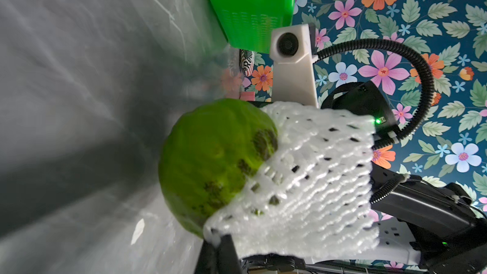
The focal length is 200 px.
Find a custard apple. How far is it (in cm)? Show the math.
Position in the image: (211, 161)
Edges: (167, 205), (253, 104)
Size in pixels = √((253 - 167)² + (205 - 104)²) = 133 px
True size ≈ 6.5 cm
Distance from the camera = focal length × true size / size in pixels = 200 × 6.5 / 133 = 9.8 cm
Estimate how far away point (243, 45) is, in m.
0.348
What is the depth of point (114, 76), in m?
0.097
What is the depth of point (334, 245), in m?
0.111
